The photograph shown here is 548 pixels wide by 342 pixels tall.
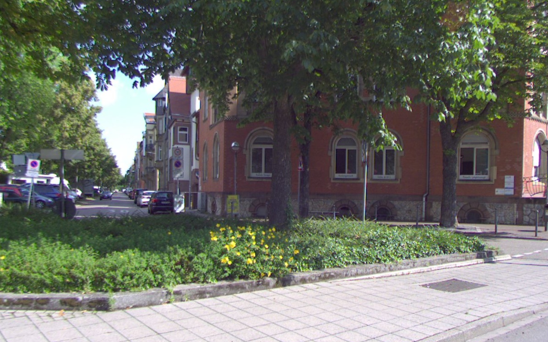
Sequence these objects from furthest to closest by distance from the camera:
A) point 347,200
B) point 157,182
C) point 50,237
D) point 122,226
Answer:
point 157,182
point 347,200
point 122,226
point 50,237

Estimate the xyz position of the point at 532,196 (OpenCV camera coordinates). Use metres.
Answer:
(12.39, 1.18, 21.78)

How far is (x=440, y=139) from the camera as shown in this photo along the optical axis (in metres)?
23.3

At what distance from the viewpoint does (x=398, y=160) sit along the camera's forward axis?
24073 mm

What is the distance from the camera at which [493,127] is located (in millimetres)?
22537

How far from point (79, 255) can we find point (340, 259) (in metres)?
4.22

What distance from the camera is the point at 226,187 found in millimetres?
24613

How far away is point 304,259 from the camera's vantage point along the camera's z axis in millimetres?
7309

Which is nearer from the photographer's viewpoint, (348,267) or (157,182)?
(348,267)

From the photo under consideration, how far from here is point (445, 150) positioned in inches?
794

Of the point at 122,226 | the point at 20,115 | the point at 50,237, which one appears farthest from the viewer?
the point at 20,115

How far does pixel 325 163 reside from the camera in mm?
24609

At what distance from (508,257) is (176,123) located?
42.1m

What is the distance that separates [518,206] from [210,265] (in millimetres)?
20291

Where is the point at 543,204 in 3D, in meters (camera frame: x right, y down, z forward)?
(12.79, 1.54, 21.54)

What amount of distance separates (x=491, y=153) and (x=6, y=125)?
35.7 metres

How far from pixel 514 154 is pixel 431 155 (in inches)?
150

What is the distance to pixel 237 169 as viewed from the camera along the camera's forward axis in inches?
970

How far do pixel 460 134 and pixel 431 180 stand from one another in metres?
3.58

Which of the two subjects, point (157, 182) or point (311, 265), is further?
point (157, 182)

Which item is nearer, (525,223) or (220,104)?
(220,104)

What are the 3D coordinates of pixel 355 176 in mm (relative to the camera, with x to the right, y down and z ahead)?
(4416, 297, 24595)

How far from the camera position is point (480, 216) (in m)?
22.7
